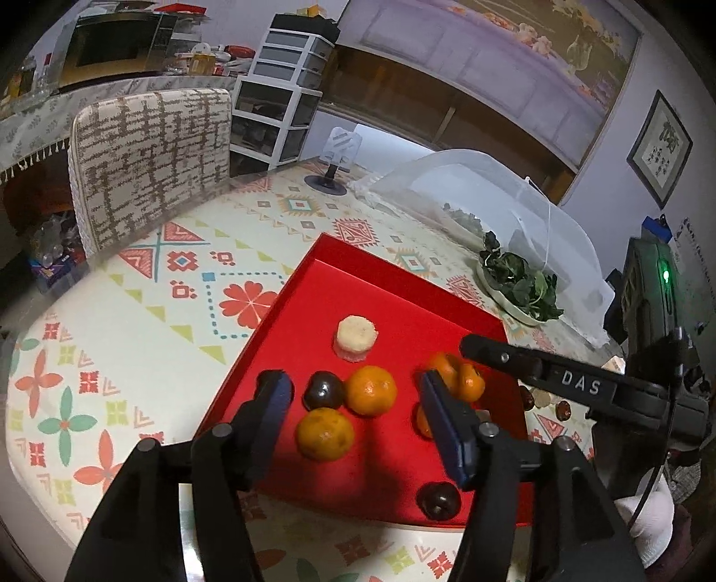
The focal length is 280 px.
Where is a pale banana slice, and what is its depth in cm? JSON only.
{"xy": [357, 336], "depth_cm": 20.7}
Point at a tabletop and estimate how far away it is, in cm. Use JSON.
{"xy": [147, 314], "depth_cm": 17.0}
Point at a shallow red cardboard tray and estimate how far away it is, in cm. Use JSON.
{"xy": [403, 296], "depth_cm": 30.1}
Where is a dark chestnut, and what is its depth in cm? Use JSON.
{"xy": [323, 391], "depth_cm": 16.5}
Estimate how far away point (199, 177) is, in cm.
48.8
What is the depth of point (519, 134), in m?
1.125
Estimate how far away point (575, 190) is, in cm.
108.7
